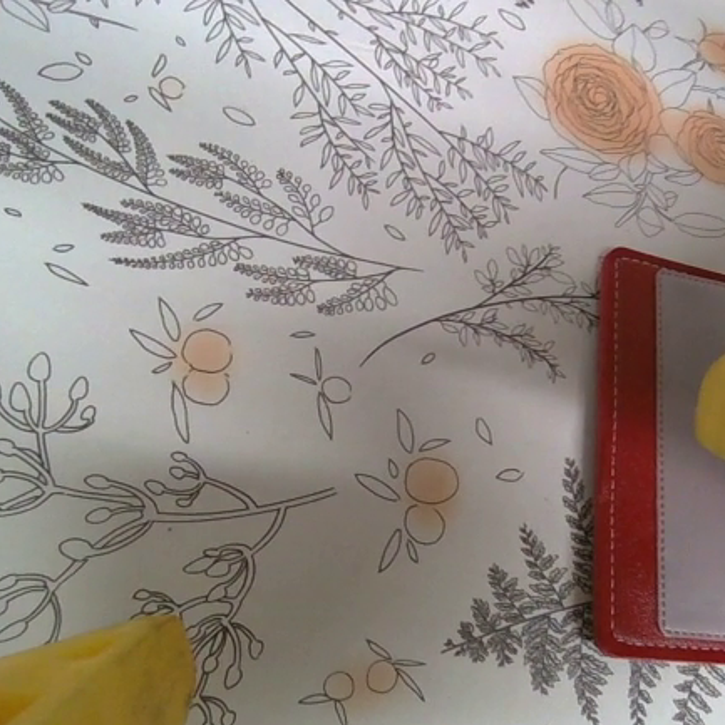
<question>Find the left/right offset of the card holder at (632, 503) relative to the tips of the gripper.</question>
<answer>Right by 41 mm</answer>
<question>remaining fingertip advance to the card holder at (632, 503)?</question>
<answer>~62 mm</answer>
